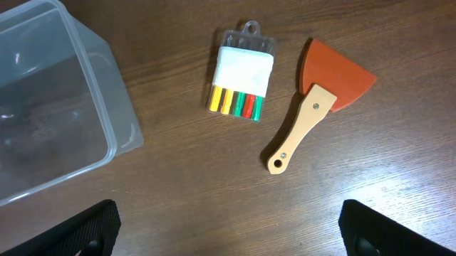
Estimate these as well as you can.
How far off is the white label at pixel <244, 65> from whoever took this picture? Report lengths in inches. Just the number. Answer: 12
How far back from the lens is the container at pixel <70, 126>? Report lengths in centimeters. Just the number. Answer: 34
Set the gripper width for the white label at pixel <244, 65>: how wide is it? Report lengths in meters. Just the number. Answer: 0.07
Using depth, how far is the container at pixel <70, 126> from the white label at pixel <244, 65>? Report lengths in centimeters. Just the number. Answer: 27
